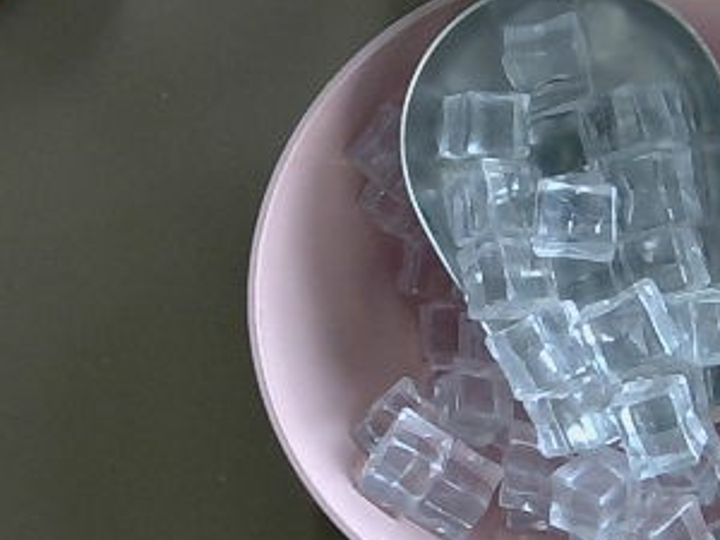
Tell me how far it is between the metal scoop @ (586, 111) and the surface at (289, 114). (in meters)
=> approx. 0.149 meters
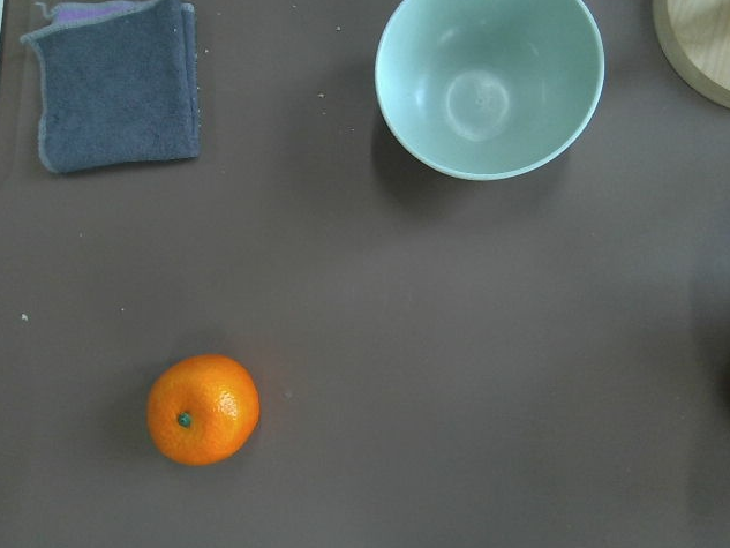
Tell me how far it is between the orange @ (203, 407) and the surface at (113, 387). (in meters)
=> approx. 0.111 meters
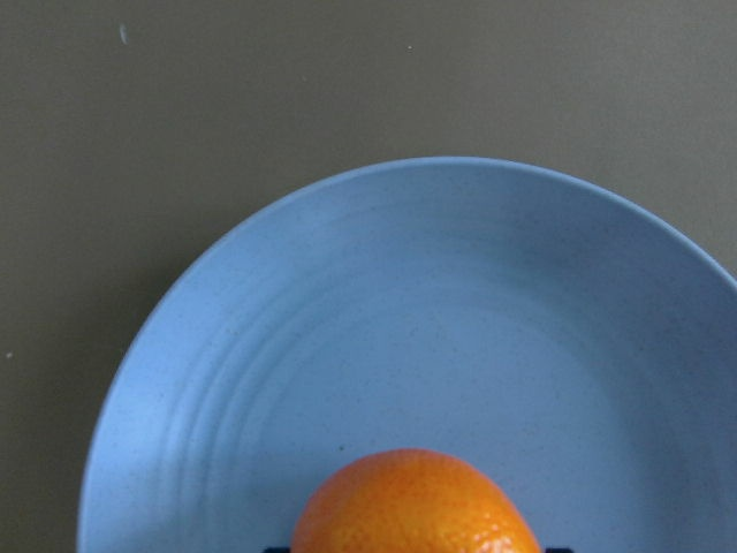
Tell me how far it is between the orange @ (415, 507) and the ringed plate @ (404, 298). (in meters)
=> approx. 0.080 meters
